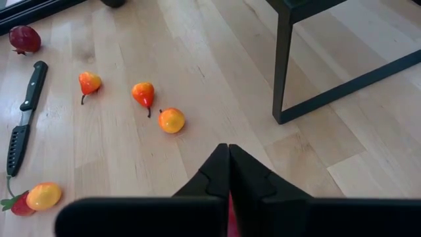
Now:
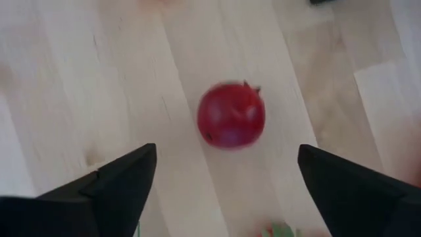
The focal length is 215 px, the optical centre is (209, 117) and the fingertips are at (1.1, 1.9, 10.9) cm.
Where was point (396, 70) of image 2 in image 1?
[363, 160]
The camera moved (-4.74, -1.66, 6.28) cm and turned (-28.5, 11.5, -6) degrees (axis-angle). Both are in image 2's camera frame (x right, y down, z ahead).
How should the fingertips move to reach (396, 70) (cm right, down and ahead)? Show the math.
Same point in image 1: (363, 160)
Lens distortion: small
Without the rotation = (363, 160) rotated by (28.5, -11.5, 6) degrees = (307, 64)
Parallax in x = 307 - 396 = -89 px
Pixels from centre = 307 - 209 = 98 px
Depth = (focal length * move right - pixels from centre * move ahead) / parallax = (215 * (-4.74) - 98 * 6.28) / (-89) = (-1019.1 - 615.44) / (-89) = -1634.54 / (-89) = 18.4 cm
Right of the camera ≈ 16.3 cm
Down from the camera ≈ -4.1 cm
From the fingertips = (right, down, depth) - fingertips = (16.3, -4.1, 18.4) - (1.1, 1.9, 10.9) = (15.2, -6.0, 7.5) cm
Is that point where the fingertips would close? no
